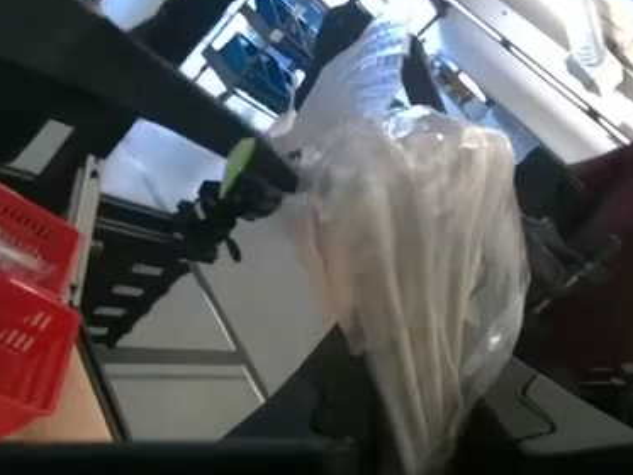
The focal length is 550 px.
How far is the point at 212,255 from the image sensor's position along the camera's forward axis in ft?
2.669

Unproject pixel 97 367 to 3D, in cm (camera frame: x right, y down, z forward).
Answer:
(-20.1, 12.0, 52.2)

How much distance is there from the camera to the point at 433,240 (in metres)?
0.077

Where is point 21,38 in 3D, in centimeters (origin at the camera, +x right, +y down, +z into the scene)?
(-6.3, -4.3, 12.0)

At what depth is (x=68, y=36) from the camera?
0.122m

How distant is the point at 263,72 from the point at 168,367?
10.724ft

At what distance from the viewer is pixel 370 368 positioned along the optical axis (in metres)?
0.074

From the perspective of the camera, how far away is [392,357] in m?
0.074

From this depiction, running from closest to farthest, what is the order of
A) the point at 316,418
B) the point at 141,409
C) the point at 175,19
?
the point at 316,418 < the point at 175,19 < the point at 141,409

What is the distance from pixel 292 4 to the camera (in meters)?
4.809

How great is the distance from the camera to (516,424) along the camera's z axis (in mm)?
60

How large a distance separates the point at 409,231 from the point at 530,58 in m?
4.500

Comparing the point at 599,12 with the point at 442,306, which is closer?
the point at 442,306

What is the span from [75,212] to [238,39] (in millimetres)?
4555

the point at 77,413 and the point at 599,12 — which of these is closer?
the point at 77,413

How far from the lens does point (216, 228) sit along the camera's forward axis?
0.791 m
